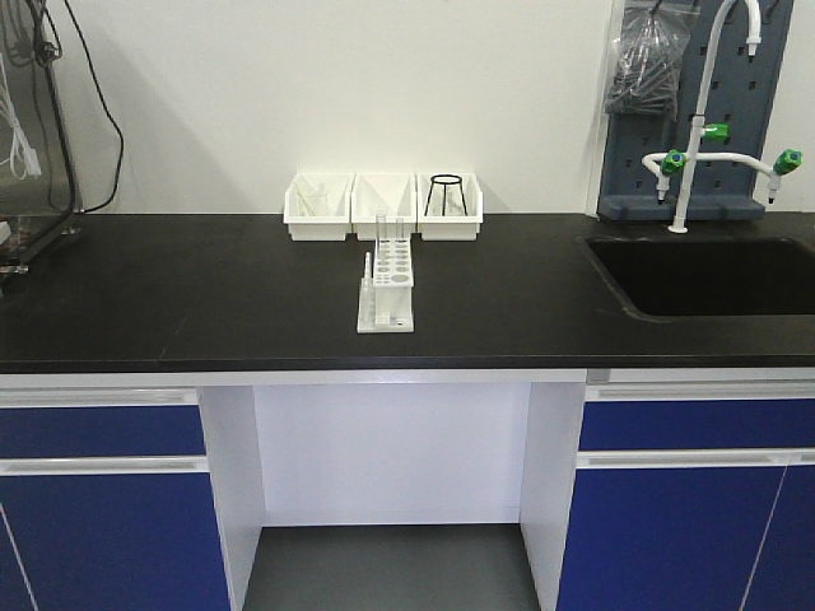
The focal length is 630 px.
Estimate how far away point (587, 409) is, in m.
1.105
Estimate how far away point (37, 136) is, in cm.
159.3
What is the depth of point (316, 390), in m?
1.490
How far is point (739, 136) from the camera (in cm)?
158.2
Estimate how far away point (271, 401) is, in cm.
149.6
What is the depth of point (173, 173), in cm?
166.9
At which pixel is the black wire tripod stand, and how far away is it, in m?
(445, 183), 1.633 m
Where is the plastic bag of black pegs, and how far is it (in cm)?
(651, 36), 149.4 cm
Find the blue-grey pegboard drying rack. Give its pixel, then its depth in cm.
(741, 85), 154.2 cm
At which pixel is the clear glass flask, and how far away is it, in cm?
(446, 199), 157.0 cm
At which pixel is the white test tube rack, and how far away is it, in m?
(386, 292), 1.097 m
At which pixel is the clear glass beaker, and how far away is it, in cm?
(311, 199), 162.3 cm
